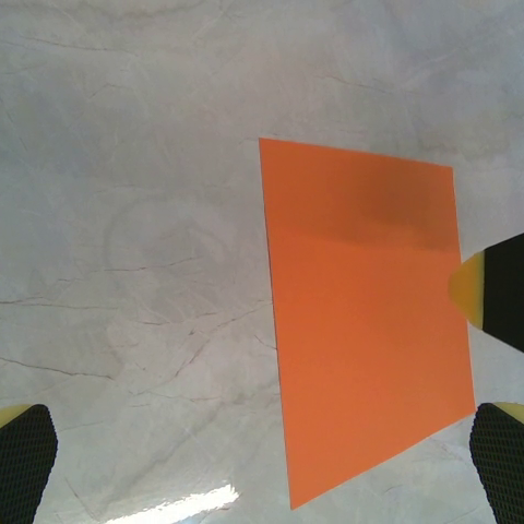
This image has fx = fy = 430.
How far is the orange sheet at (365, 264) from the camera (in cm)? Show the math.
Actual span ≈ 19.0 cm
Opposite edges: (356, 151), (383, 459)
Span in the image = √((383 - 356)² + (459 - 151)²) = 309 px
Distance = focal length × actual span / span in the image = 430 × 19.0 / 309 = 26.4 cm
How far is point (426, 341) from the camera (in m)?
0.296
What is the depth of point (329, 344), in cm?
23.9
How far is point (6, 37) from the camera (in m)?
0.153
